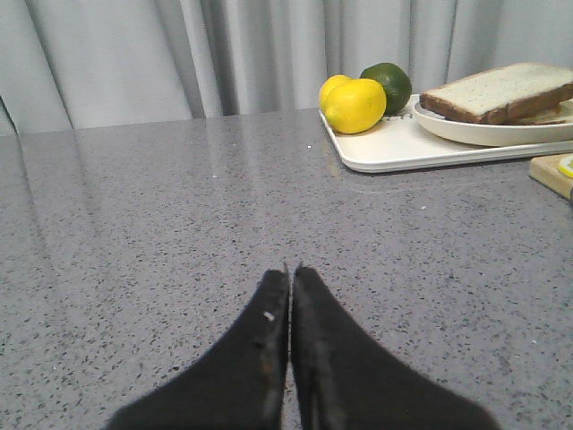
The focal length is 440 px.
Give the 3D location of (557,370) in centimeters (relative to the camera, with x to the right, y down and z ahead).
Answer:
(11.7, 7.6, 19.1)

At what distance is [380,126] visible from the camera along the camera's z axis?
561 mm

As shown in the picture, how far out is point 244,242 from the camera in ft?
1.054

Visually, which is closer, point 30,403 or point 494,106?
point 30,403

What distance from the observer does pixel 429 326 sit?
0.733 feet

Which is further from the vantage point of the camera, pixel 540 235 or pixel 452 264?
pixel 540 235

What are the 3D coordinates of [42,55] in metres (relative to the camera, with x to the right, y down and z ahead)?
(-0.361, -0.207, 0.653)

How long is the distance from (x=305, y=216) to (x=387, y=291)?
0.114 m

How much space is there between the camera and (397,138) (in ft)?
1.674

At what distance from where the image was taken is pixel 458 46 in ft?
2.247

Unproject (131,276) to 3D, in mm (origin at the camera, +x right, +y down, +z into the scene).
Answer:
(-104, 54, 295)

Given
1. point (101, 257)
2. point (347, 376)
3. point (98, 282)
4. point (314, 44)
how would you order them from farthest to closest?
point (314, 44)
point (101, 257)
point (98, 282)
point (347, 376)

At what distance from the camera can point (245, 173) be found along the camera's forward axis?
0.457 metres

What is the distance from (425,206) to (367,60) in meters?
0.412

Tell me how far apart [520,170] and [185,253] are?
11.86 inches

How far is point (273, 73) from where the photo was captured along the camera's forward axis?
0.723m

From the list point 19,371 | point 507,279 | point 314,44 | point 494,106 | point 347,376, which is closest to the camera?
point 347,376

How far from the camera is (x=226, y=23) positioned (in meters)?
0.678

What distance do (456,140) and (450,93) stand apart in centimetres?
6.6

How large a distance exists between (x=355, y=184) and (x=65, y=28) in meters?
0.513

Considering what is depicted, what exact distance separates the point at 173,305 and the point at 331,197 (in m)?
0.171

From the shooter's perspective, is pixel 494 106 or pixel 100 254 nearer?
pixel 100 254

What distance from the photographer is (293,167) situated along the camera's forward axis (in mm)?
457
